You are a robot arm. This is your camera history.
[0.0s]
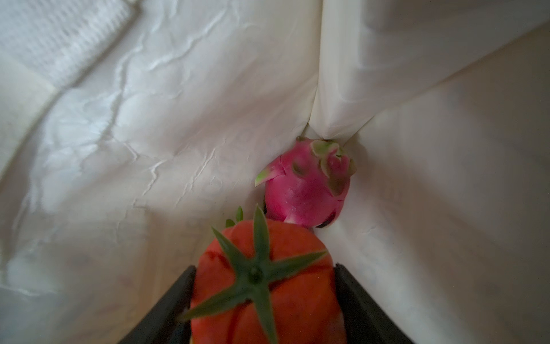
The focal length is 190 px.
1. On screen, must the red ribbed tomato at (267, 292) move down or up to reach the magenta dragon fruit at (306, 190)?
Up
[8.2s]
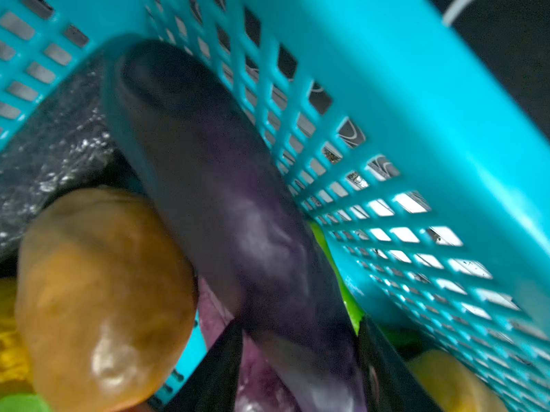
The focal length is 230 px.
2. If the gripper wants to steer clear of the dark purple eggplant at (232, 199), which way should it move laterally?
Right
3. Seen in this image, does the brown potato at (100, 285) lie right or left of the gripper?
Left
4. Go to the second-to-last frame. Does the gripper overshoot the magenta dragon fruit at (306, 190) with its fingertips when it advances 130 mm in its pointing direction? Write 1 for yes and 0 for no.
1
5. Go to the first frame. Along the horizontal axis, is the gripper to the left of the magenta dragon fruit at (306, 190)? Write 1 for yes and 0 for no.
1
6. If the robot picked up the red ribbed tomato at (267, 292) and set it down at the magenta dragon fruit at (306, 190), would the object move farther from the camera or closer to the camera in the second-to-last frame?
Farther
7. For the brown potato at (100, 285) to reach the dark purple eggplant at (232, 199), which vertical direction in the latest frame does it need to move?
Up
